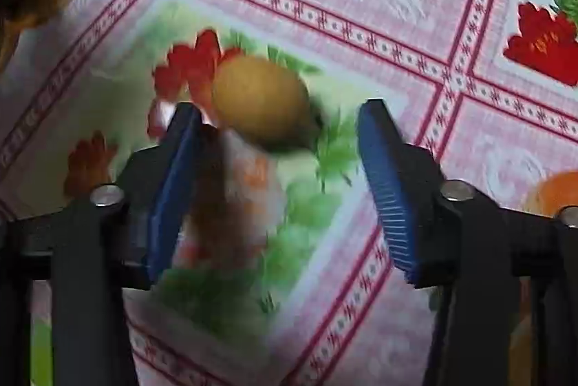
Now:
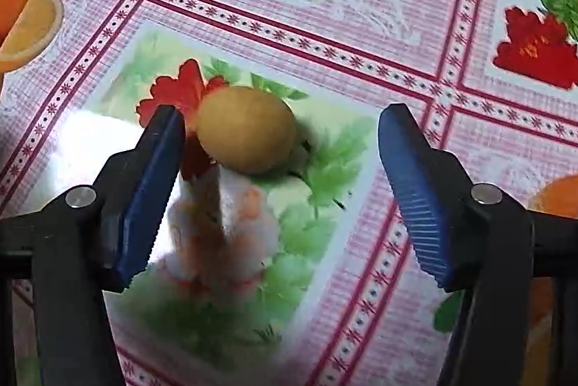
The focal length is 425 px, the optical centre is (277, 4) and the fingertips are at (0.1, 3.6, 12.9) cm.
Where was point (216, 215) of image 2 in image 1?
[224, 181]
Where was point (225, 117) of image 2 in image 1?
[240, 87]
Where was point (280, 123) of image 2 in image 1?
[293, 97]
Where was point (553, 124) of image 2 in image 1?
[557, 119]
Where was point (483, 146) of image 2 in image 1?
[488, 134]
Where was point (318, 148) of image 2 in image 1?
[329, 124]
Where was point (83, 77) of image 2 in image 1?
[100, 39]
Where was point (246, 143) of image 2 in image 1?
[259, 114]
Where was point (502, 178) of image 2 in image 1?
[504, 167]
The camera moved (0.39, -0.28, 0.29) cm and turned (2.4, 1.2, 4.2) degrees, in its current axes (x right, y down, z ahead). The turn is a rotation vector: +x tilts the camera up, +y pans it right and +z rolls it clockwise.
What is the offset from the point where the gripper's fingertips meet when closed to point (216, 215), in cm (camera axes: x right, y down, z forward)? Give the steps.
Same point in image 1: (224, 181)
Lens distortion: too large to triangulate
Depth ~ 11.3 cm
Right of the camera ~ -1.8 cm
Down from the camera ~ 6.2 cm
From the fingertips = (right, down, depth) - fingertips = (-1.8, 6.2, 11.3) - (0.1, 3.6, 12.9) = (-1.9, 2.6, -1.6) cm
Between the fingers? no
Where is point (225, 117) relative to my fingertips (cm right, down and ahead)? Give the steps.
Same point in image 1: (240, 87)
Lens distortion: too large to triangulate
Depth ~ 11.3 cm
Right of the camera = (x - centre x) * depth / focal length = (225 - 277) * 11.3 / 425 = -1.4 cm
Down from the camera = (y - centre y) * depth / focal length = (117 - 4) * 11.3 / 425 = 3.0 cm
From the fingertips = (right, down, depth) - fingertips = (-1.4, 3.0, 11.3) - (0.1, 3.6, 12.9) = (-1.5, -0.6, -1.6) cm
Between the fingers? yes
